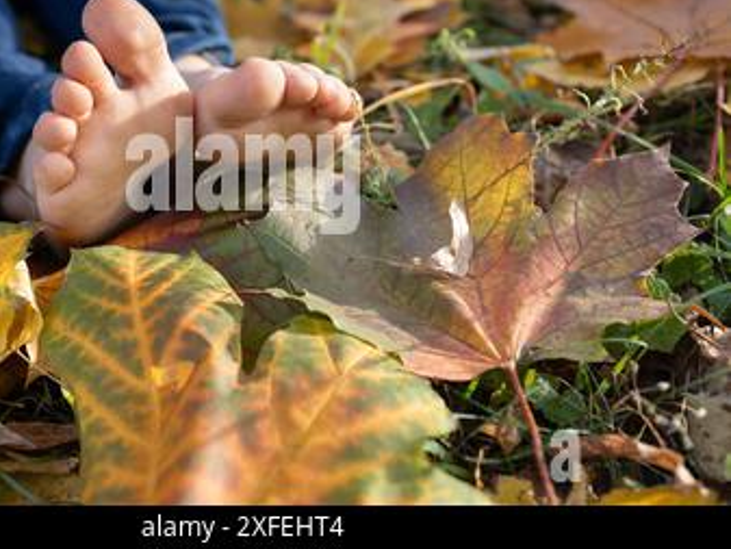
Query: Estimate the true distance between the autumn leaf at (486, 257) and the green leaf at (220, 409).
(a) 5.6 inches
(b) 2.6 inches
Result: (a) 5.6 inches
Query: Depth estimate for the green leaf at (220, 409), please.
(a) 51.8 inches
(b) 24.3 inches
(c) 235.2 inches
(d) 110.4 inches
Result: (b) 24.3 inches
